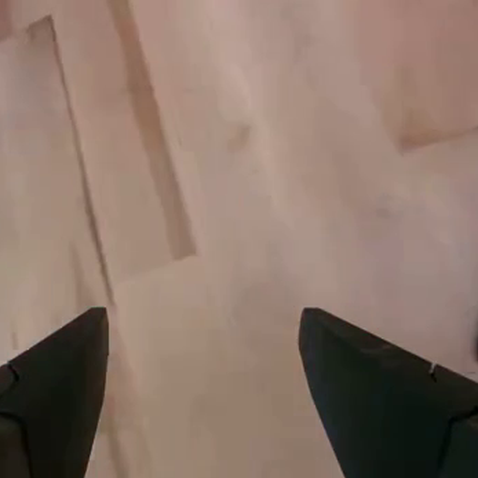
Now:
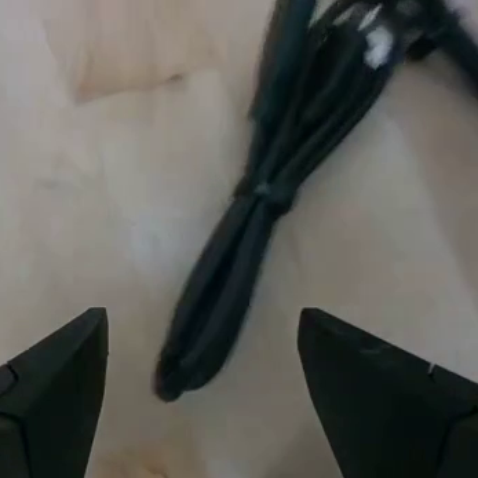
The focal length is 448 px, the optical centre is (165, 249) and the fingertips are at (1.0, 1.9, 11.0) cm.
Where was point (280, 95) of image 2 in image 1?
out of view
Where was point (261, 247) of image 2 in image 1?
out of view
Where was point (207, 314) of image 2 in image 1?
out of view
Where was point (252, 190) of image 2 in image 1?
out of view
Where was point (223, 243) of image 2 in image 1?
out of view
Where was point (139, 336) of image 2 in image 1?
[454, 321]
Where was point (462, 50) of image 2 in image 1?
out of view
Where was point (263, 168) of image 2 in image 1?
out of view
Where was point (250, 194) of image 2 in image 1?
out of view
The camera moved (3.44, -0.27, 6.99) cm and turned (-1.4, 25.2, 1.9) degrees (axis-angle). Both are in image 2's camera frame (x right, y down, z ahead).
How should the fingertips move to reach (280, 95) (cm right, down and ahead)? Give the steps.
In image 1: out of view, so can't triangulate
Depth ≈ 12.4 cm
Right of the camera = (x − centre x) × depth / focal length = (280 − 165) × 12.4 / 448 = 3.2 cm
Down from the camera = (y − centre y) × depth / focal length = (95 − 249) × 12.4 / 448 = -4.3 cm
Offset = (right, down, depth) − fingertips = (3.2, -4.3, 12.4) − (1.0, 1.9, 11.0) = (2.2, -6.2, 1.4) cm
Between the fingers? no
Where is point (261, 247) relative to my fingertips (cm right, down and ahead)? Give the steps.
In image 1: out of view, so can't triangulate
Depth ≈ 11.9 cm
Right of the camera = (x − centre x) × depth / focal length = (261 − 165) × 11.9 / 448 = 2.6 cm
Down from the camera = (y − centre y) × depth / focal length = (247 − 249) × 11.9 / 448 = -0.1 cm
Offset = (right, down, depth) − fingertips = (2.6, -0.1, 11.9) − (1.0, 1.9, 11.0) = (1.6, -2.0, 0.9) cm
Between the fingers? no
